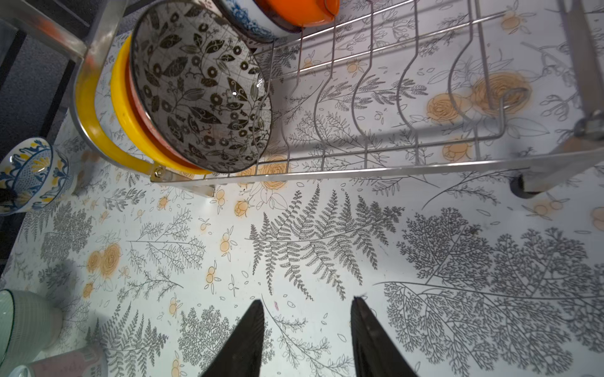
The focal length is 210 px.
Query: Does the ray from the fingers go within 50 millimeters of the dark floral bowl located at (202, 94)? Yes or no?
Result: no
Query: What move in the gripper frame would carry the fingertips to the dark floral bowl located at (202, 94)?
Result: left 0.100 meters, then up 0.074 meters, then forward 0.156 meters
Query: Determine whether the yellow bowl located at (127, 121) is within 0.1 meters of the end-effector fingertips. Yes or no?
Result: no
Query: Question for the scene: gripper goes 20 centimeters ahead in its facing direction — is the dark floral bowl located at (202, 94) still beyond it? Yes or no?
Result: no
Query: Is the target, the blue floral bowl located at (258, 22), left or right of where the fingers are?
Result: left
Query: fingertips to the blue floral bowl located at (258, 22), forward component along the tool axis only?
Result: 0.159 meters
